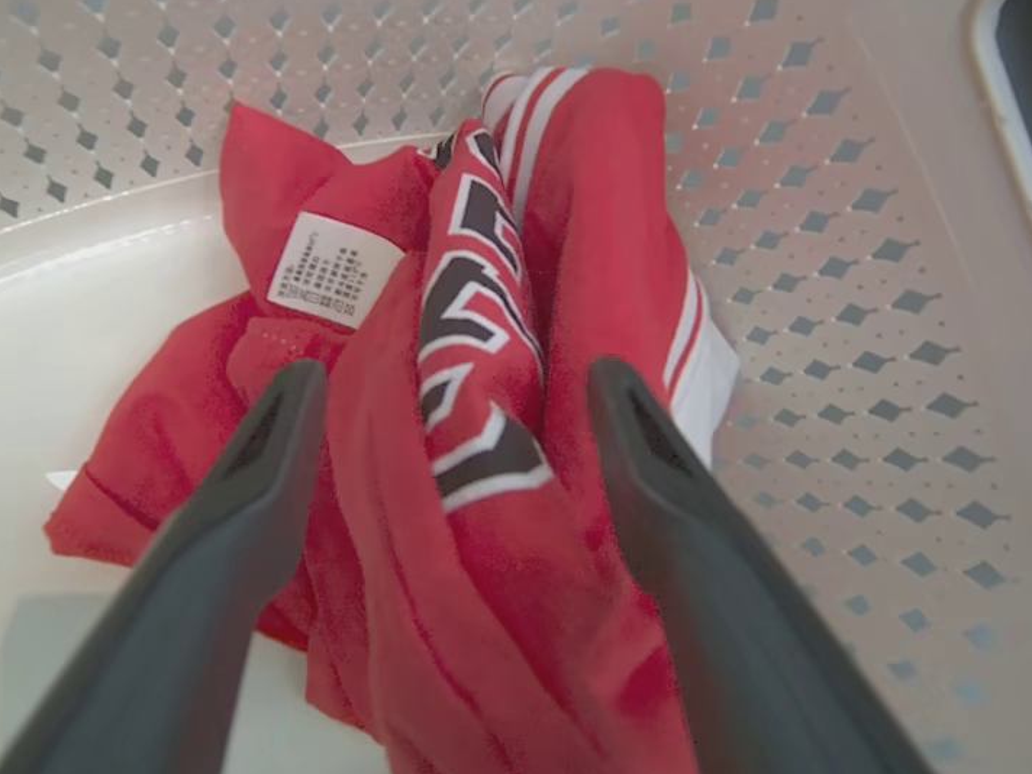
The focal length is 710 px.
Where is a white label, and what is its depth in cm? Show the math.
Location: (332, 273)
Edges: (321, 318), (351, 226)
Apparent size = √((351 - 321)² + (318 - 226)²) = 97 px
True size ≈ 2.5 cm
Depth = focal length × true size / apparent size = 710 × 2.5 / 97 = 18.3 cm
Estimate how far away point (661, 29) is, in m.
0.178
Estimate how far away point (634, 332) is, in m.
0.134
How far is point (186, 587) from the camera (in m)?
0.068
